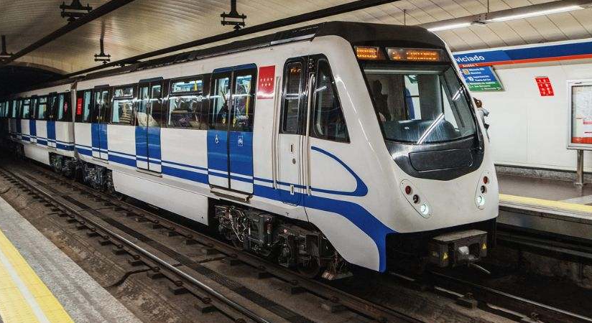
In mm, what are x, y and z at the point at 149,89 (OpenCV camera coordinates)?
(-2651, -1318, 10628)

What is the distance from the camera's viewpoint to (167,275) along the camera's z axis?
7.54m

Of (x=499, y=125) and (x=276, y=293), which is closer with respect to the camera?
(x=276, y=293)

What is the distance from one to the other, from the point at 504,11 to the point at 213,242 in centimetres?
600

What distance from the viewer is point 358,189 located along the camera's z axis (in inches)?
228

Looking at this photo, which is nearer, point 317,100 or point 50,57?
point 317,100

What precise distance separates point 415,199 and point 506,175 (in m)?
8.46

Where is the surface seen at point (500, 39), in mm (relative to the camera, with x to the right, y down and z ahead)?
(4503, -2684, 12294)

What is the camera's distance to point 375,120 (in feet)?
18.9

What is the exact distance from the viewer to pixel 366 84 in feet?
19.4

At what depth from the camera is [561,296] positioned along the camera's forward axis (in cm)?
720

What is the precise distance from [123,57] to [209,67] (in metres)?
18.9

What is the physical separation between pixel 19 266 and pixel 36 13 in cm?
1279

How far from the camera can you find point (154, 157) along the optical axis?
10.5 meters

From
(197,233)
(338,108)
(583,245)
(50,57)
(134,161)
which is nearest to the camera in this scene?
(338,108)

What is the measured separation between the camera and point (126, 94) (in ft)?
38.8

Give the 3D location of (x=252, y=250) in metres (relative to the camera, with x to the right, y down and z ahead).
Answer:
(-0.62, 1.29, 8.37)

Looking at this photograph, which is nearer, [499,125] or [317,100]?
[317,100]

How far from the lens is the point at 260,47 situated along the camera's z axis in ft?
24.0

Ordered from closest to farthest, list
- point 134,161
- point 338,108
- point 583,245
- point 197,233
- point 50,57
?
1. point 338,108
2. point 583,245
3. point 197,233
4. point 134,161
5. point 50,57

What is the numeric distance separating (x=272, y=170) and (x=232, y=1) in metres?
7.65

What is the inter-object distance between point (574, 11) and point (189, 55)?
703cm

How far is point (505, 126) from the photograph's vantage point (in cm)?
1310
